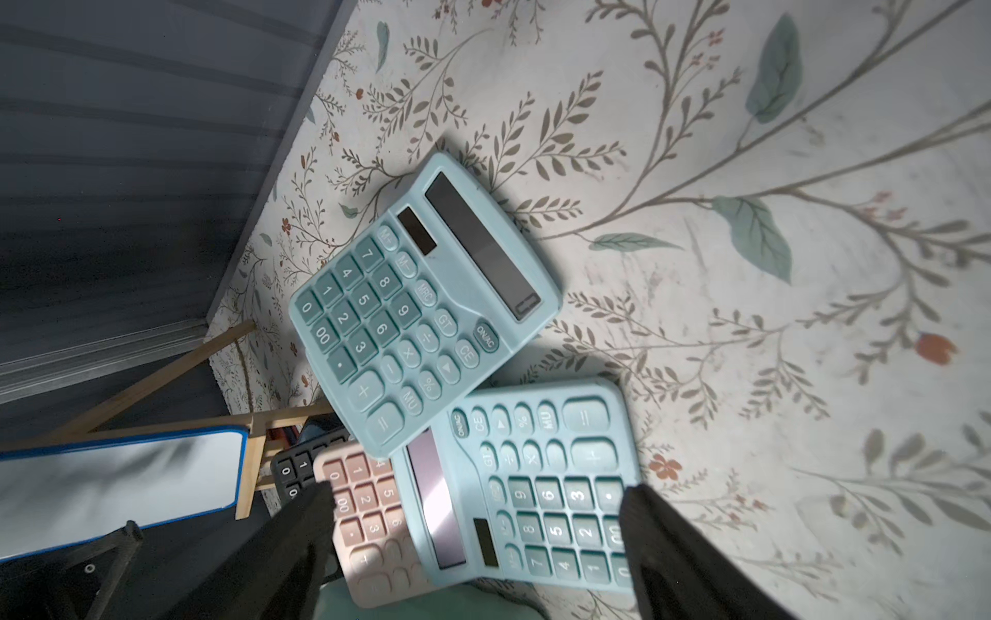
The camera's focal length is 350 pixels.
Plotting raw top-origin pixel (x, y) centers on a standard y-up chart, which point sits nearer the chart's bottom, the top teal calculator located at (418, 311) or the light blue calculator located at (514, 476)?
the top teal calculator
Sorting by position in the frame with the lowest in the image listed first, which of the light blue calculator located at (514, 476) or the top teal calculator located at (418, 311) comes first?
the light blue calculator
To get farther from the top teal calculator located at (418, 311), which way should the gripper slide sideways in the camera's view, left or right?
right
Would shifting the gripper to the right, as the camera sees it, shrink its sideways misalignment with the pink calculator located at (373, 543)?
no
